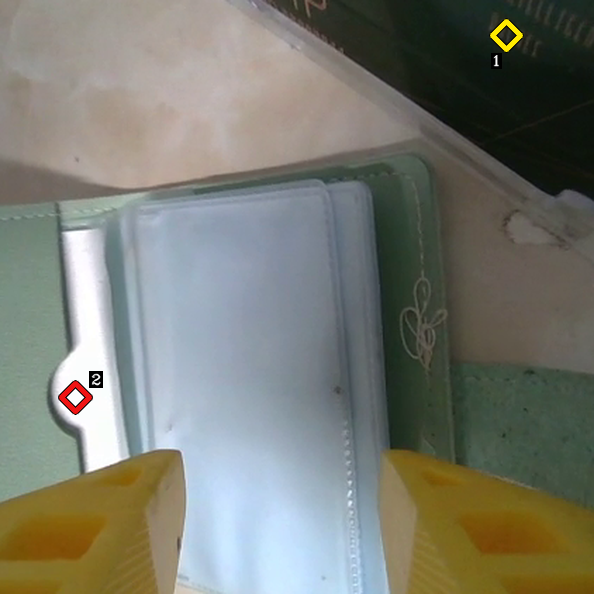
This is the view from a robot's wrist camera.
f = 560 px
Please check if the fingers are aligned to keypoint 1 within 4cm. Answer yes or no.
no

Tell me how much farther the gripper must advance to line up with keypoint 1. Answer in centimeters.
1

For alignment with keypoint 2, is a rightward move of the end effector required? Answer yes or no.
no

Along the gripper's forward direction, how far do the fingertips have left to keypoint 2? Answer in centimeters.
5

